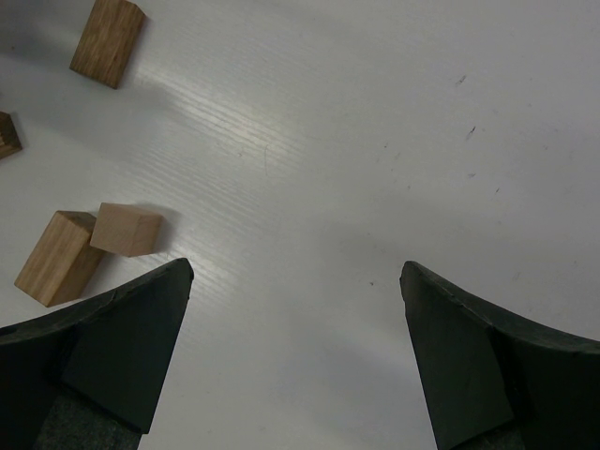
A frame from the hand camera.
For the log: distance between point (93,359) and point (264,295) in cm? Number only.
17.8
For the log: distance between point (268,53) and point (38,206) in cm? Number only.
20.6
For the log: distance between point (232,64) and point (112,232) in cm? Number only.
14.2
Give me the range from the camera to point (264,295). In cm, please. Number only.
26.0
